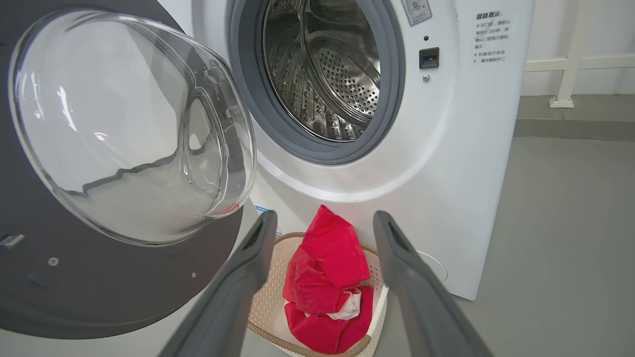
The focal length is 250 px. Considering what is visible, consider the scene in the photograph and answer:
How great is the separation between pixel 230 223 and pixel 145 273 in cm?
16.2

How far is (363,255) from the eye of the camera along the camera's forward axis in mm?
430

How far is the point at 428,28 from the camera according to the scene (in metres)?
0.265

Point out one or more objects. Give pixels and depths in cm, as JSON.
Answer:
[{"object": "clothes", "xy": [328, 277], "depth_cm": 42.3}]

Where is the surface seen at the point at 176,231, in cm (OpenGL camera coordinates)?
(-16.7, -6.5, -28.8)

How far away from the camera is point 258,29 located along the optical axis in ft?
1.447

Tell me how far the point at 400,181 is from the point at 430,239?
0.121m

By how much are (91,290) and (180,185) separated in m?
0.123

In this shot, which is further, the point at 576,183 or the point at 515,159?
the point at 515,159

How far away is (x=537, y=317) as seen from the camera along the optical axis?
0.407m

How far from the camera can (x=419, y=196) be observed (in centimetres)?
37.5

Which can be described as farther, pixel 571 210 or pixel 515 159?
pixel 515 159

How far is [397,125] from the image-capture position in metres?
0.351

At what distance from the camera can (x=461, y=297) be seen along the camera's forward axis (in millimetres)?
463

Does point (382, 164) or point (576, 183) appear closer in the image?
point (382, 164)

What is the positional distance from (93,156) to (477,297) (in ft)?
2.048

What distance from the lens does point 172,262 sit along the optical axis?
11.61 inches

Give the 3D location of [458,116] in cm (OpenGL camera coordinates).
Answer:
(16.6, 7.1, -28.4)
